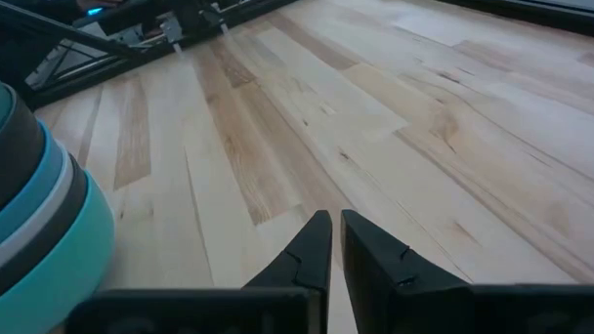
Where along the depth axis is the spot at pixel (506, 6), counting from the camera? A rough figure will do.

about 41 centimetres

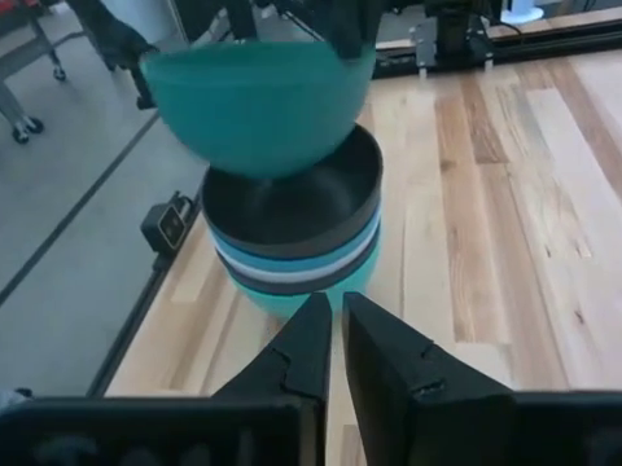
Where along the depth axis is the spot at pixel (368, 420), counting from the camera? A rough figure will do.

about 8 centimetres

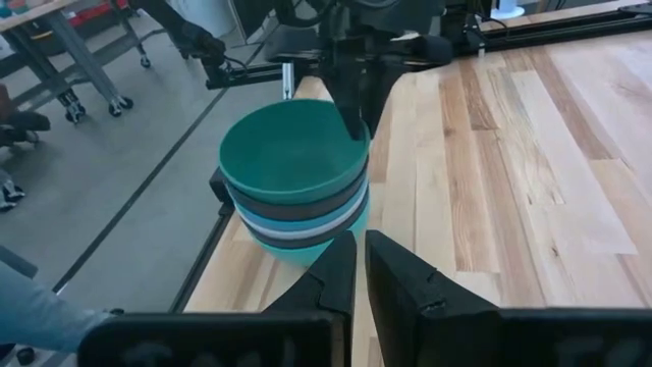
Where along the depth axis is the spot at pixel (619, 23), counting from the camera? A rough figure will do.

about 65 centimetres

